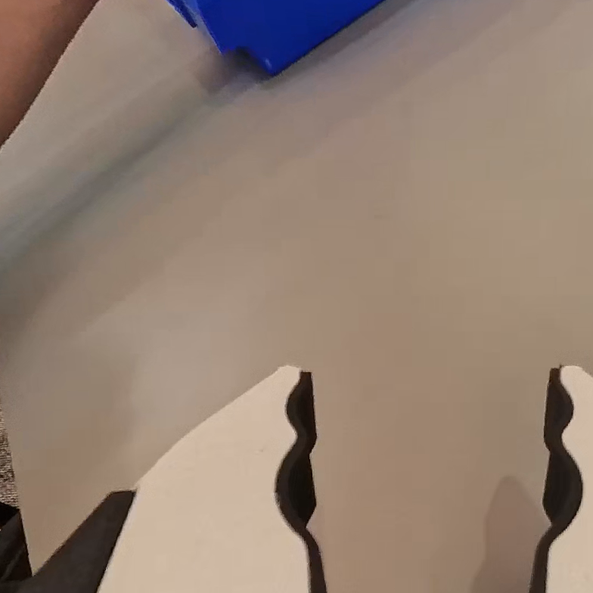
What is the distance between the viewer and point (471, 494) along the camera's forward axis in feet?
0.581

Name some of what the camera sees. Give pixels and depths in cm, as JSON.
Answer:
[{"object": "grey bench", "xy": [495, 179], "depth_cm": 26.7}]

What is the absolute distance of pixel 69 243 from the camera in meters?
0.402

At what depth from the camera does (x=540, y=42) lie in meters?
0.315

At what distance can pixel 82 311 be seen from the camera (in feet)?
1.153

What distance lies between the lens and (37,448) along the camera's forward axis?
29.6cm

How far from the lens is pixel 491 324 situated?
0.713ft

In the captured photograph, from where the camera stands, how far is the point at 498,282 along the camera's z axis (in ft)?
0.750
